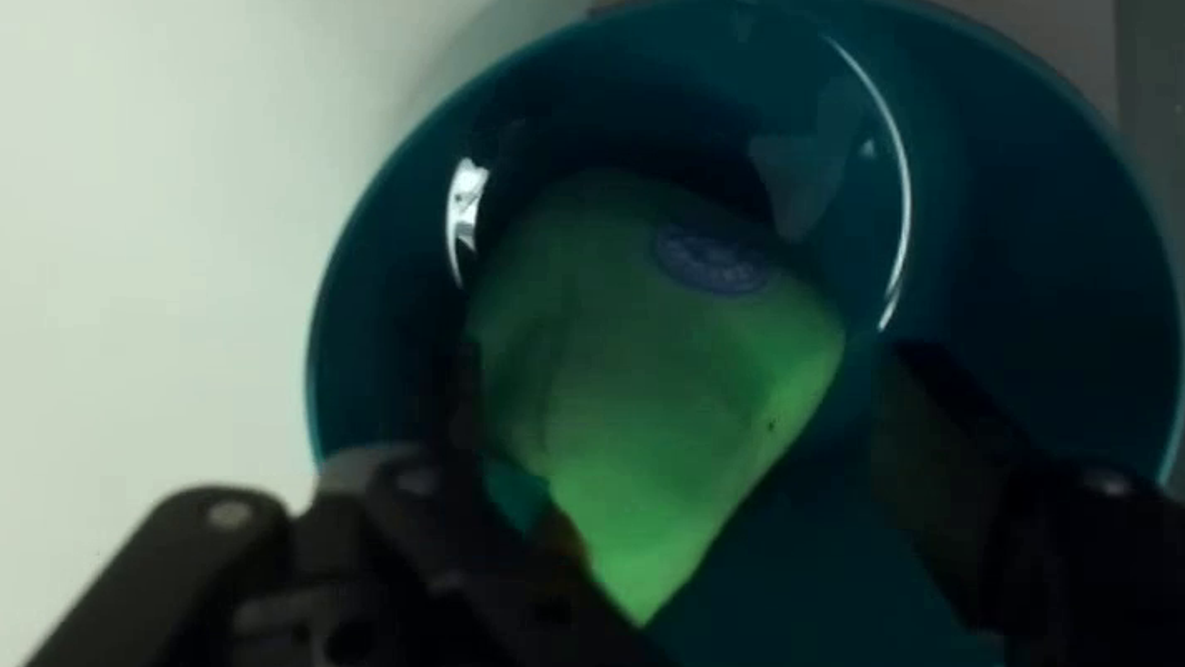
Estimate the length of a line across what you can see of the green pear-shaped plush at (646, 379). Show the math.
True size ≈ 5.8 cm
Opposite edges: (493, 250), (763, 478)
Size in pixels = √((763 − 493)² + (478 − 250)²) = 353 px
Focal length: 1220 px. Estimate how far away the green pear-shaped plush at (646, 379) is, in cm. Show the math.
Depth = focal length × true size ÷ size in pixels = 1220 × 5.8 ÷ 353 = 20.0 cm
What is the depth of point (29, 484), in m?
0.274
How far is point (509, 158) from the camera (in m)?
0.229
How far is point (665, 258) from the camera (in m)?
0.193
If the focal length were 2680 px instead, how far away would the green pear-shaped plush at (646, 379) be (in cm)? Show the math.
Depth = focal length × true size ÷ size in pixels = 2680 × 5.8 ÷ 353 = 44.0 cm
